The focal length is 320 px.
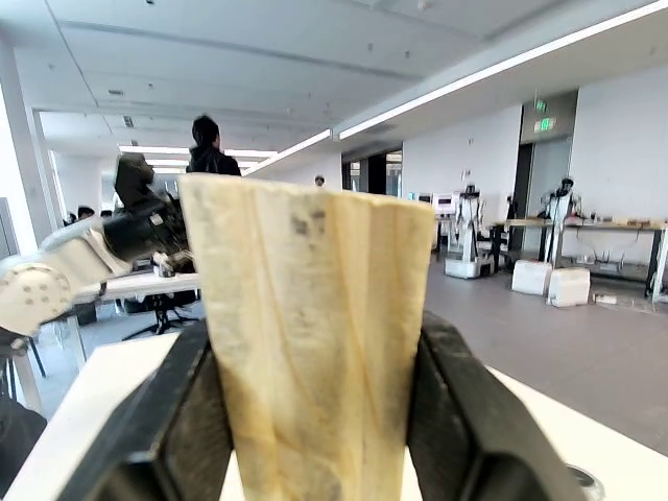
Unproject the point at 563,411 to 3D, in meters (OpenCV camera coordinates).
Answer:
(0.300, 0.169, 0.404)

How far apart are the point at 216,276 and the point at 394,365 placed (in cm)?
4.1

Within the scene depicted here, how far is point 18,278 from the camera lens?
0.282 meters

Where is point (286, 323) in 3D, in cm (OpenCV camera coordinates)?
(-0.8, 0.9, 6.3)

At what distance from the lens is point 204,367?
6.4 centimetres

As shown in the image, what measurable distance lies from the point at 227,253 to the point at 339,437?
4.7 cm

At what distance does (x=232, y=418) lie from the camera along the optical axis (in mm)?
70

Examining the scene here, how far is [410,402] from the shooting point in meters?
0.070

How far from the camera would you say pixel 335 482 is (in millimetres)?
74

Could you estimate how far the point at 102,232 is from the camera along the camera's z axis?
0.310 meters

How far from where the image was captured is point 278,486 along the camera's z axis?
0.241ft

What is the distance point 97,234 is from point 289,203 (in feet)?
1.082

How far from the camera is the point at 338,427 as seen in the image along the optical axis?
0.069 m

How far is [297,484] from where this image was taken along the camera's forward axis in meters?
0.073

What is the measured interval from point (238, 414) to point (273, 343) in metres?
0.019

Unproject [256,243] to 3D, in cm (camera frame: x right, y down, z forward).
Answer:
(-1.4, -0.7, 6.0)

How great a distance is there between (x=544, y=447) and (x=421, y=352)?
0.026 meters

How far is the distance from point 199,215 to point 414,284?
0.044 metres
